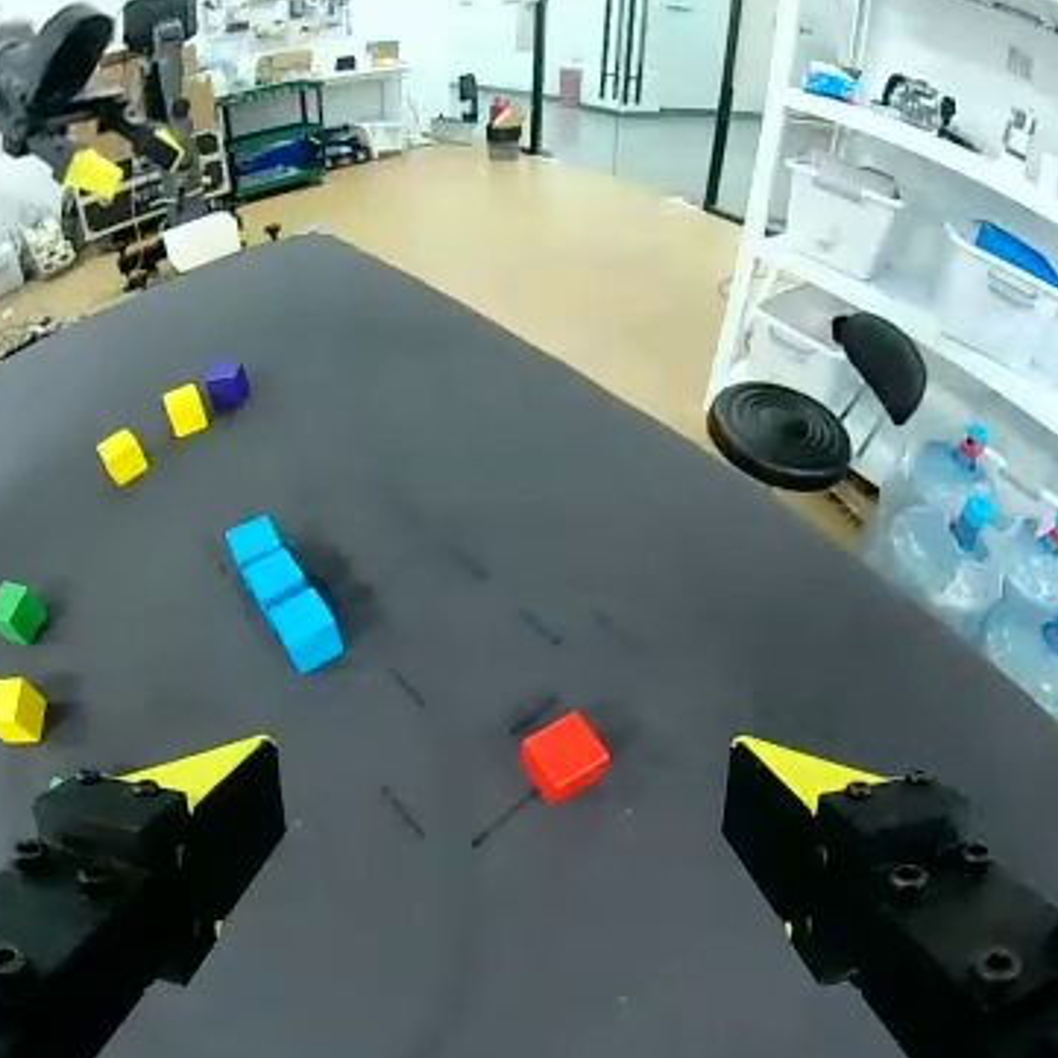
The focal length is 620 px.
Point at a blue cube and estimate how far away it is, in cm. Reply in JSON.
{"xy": [303, 622], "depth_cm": 32.3}
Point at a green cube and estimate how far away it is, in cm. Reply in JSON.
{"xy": [16, 611], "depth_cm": 30.9}
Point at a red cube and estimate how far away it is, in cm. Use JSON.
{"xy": [561, 754], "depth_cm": 27.7}
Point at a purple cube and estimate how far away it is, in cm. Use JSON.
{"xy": [230, 388], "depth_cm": 49.1}
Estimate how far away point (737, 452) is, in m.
1.10
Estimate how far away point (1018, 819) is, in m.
0.26
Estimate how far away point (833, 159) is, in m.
1.21
